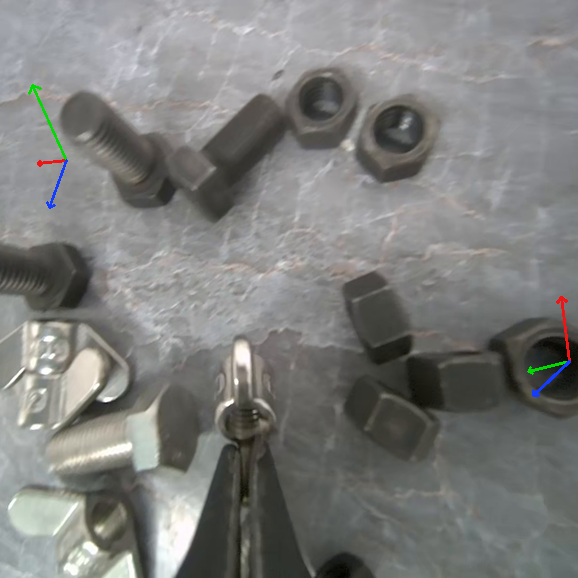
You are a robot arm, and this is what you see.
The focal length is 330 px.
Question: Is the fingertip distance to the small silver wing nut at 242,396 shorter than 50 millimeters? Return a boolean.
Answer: True

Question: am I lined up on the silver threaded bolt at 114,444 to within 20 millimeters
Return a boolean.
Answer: False

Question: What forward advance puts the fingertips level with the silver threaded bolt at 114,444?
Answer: 8 millimeters

